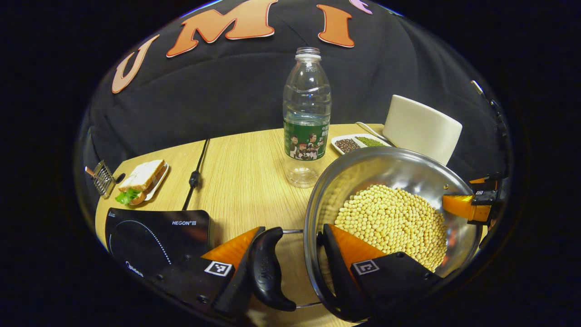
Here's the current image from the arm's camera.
Give me the depth of the wooden table at (x=245, y=168). Roughly is fine.
about 11 inches

how far is point (x=260, y=91) from the wooden table at (x=245, y=168) in real life
Roughly is fine.
about 10 inches

How far away does the black side handle at (x=268, y=267) sit from the point where this was shot? Roughly is fine.
about 3 inches

What margin of depth does point (x=330, y=132) have over point (x=375, y=159)? Roughly is fine.
about 9 inches

please estimate depth for point (x=187, y=162)
Roughly is fine.
about 11 inches

How far would I have to move to get from point (x=342, y=66) to the black side handle at (x=268, y=267) in a straight line? Roughly is fine.
about 21 inches

